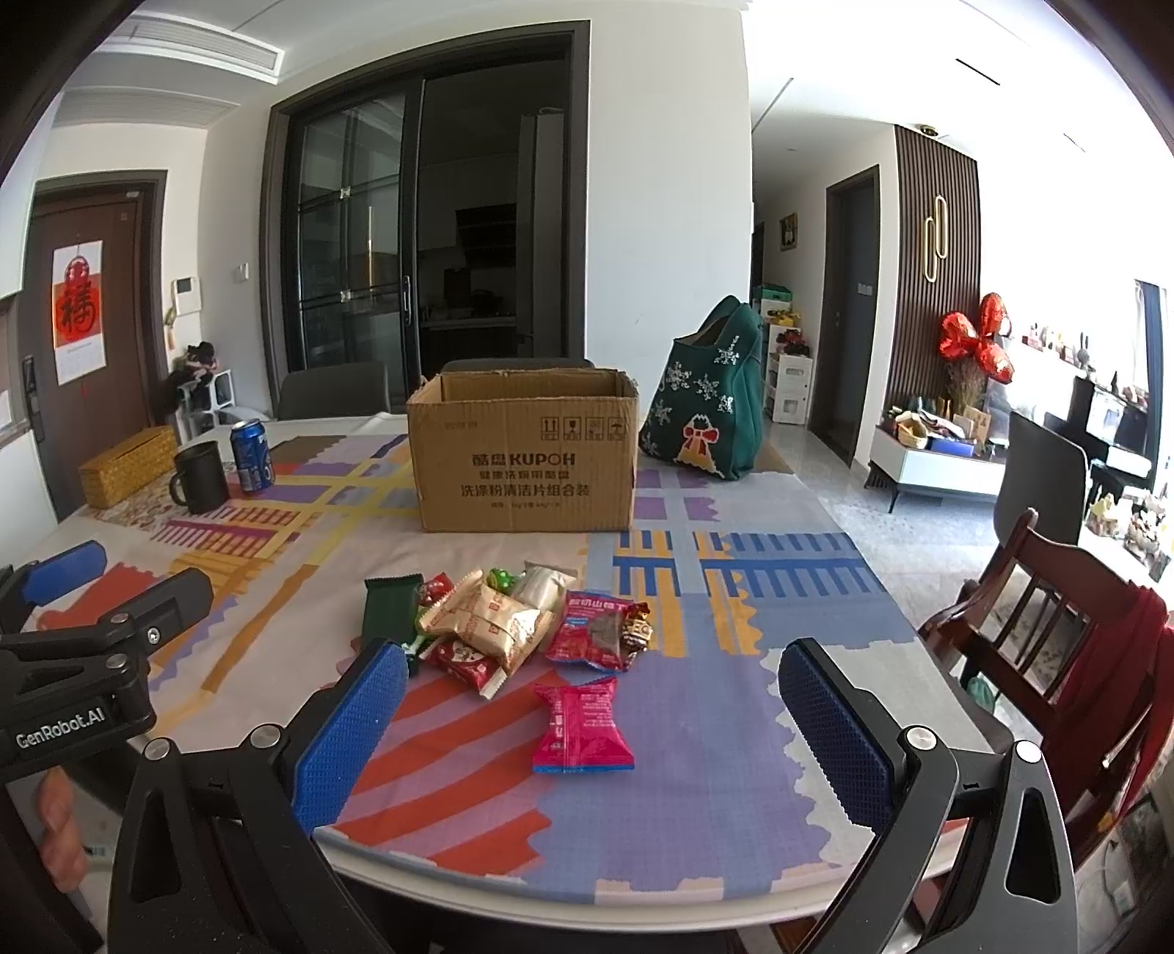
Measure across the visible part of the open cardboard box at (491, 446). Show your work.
True span ~ 22.8 cm
Edge pixels: (409, 446), (637, 446)
Span in pixels = 637 - 409 = 228 px
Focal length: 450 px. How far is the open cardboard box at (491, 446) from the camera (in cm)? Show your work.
Distance = focal length * true span / span in pixels = 450 * 22.8 / 228 = 45.0 cm
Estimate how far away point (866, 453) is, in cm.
246.5
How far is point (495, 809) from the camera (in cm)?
20.5
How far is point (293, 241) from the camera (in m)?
1.504
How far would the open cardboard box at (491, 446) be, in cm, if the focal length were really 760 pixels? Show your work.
Distance = focal length * true span / span in pixels = 760 * 22.8 / 228 = 76.0 cm
